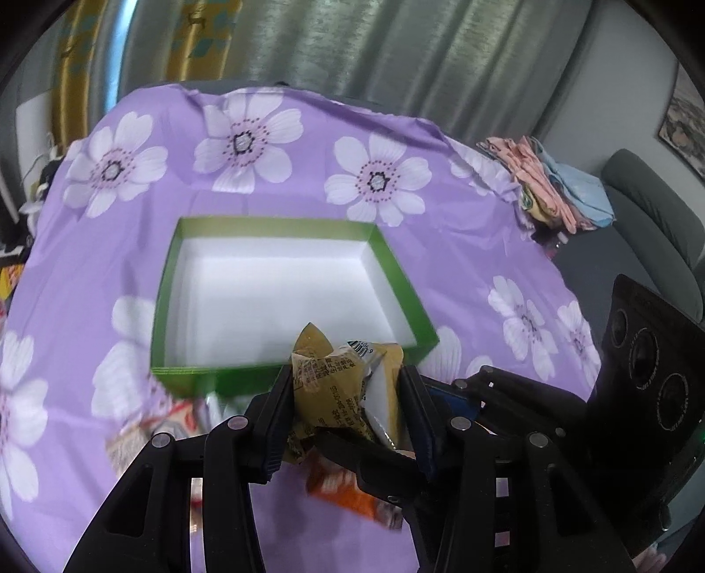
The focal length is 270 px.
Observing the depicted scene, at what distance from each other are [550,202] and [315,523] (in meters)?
0.862

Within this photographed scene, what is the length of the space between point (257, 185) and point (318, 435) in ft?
1.712

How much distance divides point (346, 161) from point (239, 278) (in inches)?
13.73

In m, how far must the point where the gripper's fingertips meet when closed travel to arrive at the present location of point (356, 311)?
0.224

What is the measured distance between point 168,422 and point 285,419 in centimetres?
17.8

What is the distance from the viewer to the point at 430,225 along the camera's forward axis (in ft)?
1.839

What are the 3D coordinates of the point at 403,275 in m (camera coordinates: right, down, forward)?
(0.064, -0.031, 0.320)

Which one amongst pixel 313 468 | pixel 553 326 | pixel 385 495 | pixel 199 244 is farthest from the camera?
pixel 553 326

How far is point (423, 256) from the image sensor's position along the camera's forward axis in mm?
474

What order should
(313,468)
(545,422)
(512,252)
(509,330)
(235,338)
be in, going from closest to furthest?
(545,422) → (313,468) → (235,338) → (509,330) → (512,252)

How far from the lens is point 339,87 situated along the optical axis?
0.713m

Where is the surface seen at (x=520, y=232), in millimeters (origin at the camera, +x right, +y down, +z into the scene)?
(525, -211, 698)

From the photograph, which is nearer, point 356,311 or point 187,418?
point 187,418

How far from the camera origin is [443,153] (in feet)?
1.781

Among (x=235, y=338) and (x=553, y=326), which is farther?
(x=553, y=326)

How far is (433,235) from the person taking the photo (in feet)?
1.766

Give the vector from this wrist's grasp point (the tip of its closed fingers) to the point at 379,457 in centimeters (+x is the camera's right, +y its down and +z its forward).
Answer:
(1.0, 1.9, -4.8)

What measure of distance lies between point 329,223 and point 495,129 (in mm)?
1177

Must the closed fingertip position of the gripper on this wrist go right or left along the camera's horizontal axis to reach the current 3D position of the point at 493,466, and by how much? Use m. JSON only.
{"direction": "right", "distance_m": 0.039}

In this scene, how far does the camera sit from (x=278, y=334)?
29.8 centimetres

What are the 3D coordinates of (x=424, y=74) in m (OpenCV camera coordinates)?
(0.279, -0.846, 0.724)

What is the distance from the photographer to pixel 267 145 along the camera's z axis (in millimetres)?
447

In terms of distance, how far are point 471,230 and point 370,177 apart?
0.880 feet

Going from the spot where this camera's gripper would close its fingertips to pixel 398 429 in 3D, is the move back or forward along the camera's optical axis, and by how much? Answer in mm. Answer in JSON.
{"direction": "back", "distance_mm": 33}

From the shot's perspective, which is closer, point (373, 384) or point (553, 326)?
point (373, 384)

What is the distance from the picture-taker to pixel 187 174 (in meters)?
0.430

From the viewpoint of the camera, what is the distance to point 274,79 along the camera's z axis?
64.8 cm
